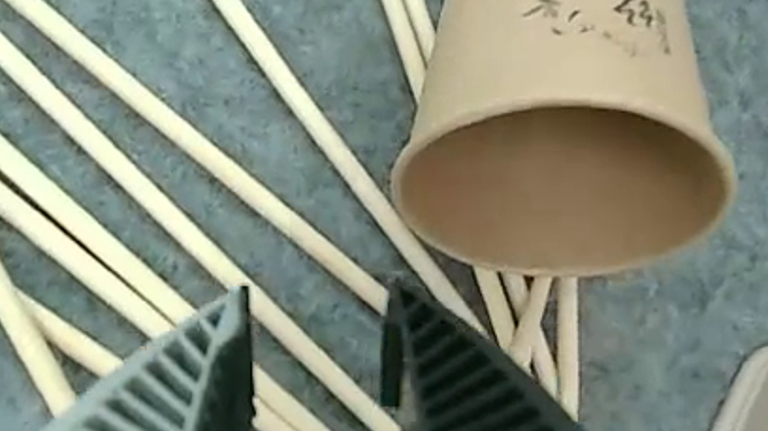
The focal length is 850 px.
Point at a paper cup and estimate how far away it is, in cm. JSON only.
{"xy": [558, 72], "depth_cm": 16.3}
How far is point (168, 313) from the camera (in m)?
0.190
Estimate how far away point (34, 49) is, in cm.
19.2
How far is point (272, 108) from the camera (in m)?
0.213
